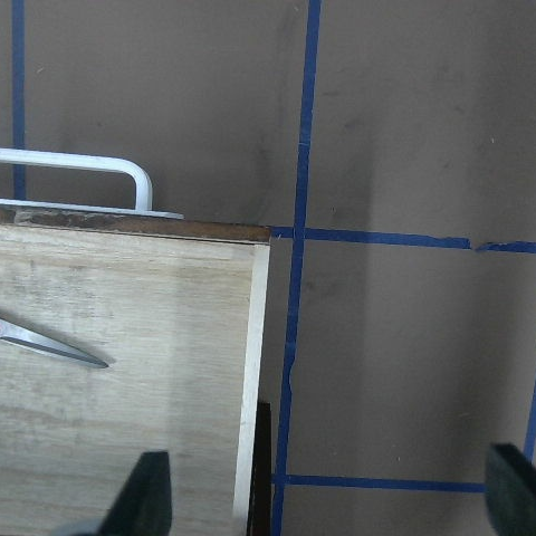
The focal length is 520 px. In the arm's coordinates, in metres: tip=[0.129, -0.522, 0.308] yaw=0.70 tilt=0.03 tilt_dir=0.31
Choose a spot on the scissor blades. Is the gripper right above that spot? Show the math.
Scissor blades: pixel (15, 328)
Where the gripper would land: (292, 295)
Gap right in the image ≈ -0.190 m
Gap up in the image ≈ 0.002 m
Image right, in the arm's axes = (cos(yaw), sin(yaw)) = (cos(0.70), sin(0.70)) = (0.765, 0.644)
Image up, in the arm's axes = (-sin(yaw), cos(yaw)) = (-0.644, 0.765)
Move = gap right · image right + gap up · image up = -0.190 · (0.765, 0.644) + 0.002 · (-0.644, 0.765) = (-0.147, -0.121) m
Target = tip + move = (0.129, -0.522) + (-0.147, -0.121) = (-0.018, -0.643) m
Length of the move = √((-0.147)² + (-0.121)²) = 0.190 m
Lined up (within 0.02 m)? 0.190 ≥ 0.02, so no
